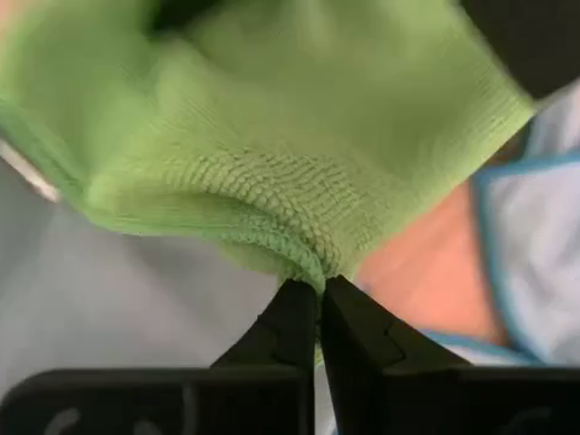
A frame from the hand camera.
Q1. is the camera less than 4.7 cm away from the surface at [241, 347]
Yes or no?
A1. No.

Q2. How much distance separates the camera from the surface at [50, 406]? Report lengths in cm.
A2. 3.5 cm.

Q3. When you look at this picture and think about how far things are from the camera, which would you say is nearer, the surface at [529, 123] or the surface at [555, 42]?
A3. The surface at [555, 42].

